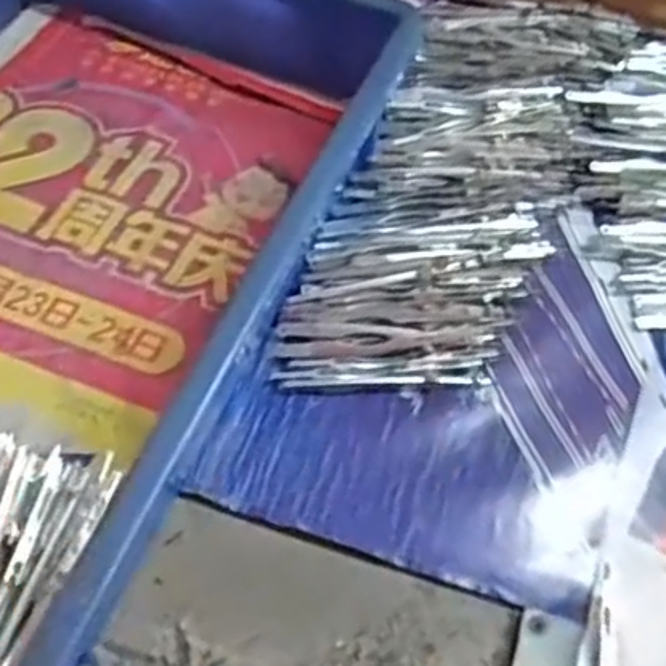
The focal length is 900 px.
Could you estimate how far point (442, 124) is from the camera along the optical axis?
528 mm

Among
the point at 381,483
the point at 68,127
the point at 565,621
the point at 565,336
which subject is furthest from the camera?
the point at 68,127

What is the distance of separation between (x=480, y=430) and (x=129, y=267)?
7.97 inches

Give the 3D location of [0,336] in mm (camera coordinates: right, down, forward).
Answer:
(-164, 1, 460)

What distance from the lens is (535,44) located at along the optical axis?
577 millimetres

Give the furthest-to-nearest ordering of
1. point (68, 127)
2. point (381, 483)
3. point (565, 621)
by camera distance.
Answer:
1. point (68, 127)
2. point (381, 483)
3. point (565, 621)

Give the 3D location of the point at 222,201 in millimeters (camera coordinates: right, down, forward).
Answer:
(-62, -75, 510)

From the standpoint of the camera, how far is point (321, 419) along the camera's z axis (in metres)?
0.444

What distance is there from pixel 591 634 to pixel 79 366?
10.36 inches

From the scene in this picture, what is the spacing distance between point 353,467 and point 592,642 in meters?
0.127

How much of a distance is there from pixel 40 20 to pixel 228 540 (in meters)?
0.384

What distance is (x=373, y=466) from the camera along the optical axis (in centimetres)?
43.2

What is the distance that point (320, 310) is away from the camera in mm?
467

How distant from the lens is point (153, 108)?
55.1cm

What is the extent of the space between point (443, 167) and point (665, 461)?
19.8 centimetres

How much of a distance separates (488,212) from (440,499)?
0.536 ft

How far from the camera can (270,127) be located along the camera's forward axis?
0.545 meters

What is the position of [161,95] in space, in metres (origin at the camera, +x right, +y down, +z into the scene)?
(-0.107, -0.148, 0.558)

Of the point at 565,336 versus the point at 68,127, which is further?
the point at 68,127

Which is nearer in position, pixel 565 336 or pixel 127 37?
pixel 565 336

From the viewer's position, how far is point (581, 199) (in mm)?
517

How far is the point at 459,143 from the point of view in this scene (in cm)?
52.1

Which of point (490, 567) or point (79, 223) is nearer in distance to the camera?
point (490, 567)
